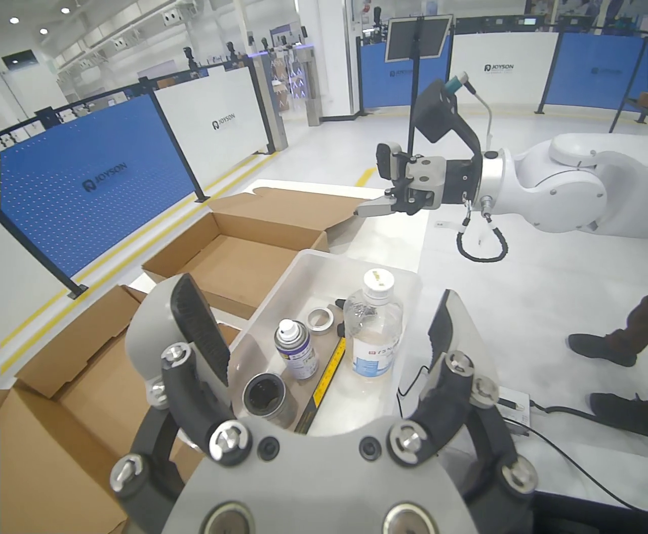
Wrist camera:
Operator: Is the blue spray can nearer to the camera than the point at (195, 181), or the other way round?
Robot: The blue spray can.
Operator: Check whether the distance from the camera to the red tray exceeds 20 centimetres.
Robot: No red tray in view.
